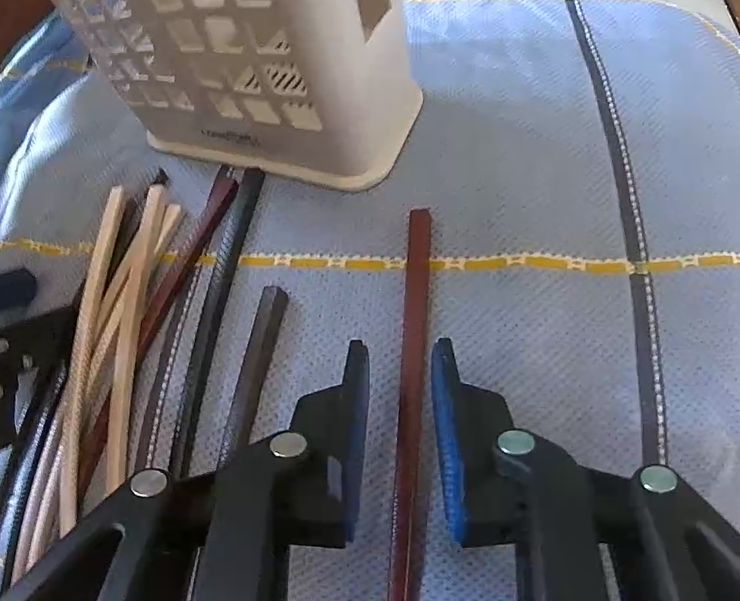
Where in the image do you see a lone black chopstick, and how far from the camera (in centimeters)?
[259, 360], 15.4 centimeters

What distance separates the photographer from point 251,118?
0.160m

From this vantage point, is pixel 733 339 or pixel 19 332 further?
pixel 19 332

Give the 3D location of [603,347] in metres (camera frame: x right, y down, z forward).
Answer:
(0.071, 0.016, 0.131)

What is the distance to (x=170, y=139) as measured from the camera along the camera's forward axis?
20.3 centimetres

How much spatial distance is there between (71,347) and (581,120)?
9.10 inches

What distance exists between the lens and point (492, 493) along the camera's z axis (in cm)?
7.4

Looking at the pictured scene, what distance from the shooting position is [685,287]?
0.130m

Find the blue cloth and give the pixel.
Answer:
(562, 170)

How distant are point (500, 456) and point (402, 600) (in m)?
0.069

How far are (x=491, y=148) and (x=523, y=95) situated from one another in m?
0.033

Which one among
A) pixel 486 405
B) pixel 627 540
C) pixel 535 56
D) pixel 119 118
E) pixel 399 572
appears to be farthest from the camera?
pixel 119 118

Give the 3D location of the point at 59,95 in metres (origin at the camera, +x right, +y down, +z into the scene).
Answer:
(-0.211, -0.126, 0.239)

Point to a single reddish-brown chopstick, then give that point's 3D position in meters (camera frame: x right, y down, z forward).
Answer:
[415,352], at (0.014, 0.016, 0.143)

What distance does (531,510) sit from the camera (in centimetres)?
6.5

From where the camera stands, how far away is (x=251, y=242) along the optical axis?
6.95 inches

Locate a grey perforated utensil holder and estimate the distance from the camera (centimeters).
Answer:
(229, 11), 11.0 centimeters

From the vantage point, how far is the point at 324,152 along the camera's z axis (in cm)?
16.3

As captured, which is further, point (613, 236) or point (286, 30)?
point (613, 236)

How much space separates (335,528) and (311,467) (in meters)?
0.013

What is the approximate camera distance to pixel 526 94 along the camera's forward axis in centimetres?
17.7
